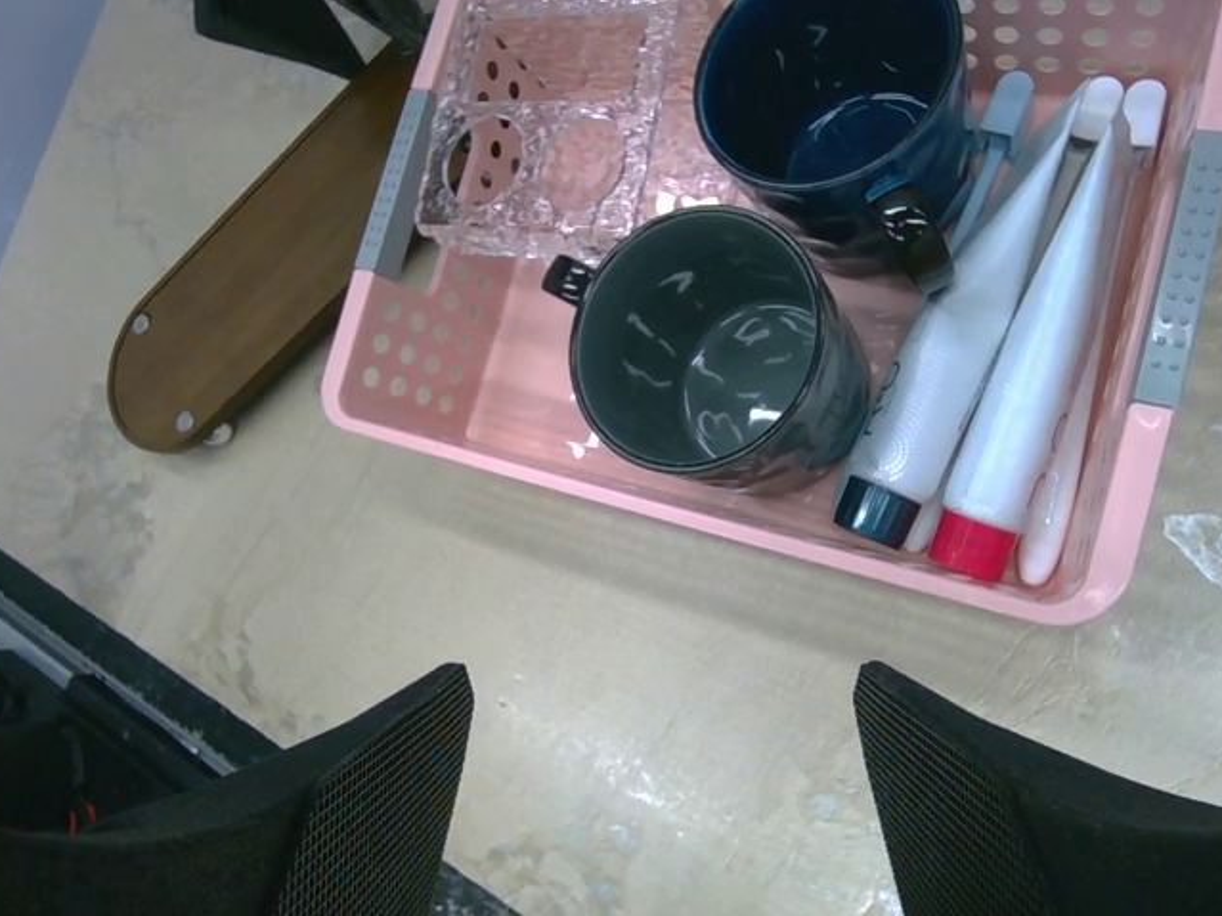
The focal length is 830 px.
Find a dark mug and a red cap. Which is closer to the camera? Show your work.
Dark mug: at (720, 366), depth ≈ 34.6 cm
Red cap: at (974, 547), depth ≈ 28.5 cm
Compare the depths: 28.5 < 34.6
Answer: red cap
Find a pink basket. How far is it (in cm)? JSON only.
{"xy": [444, 379], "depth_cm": 38.2}
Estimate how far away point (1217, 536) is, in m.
0.283
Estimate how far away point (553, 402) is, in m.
0.392
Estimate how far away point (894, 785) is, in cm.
11.9
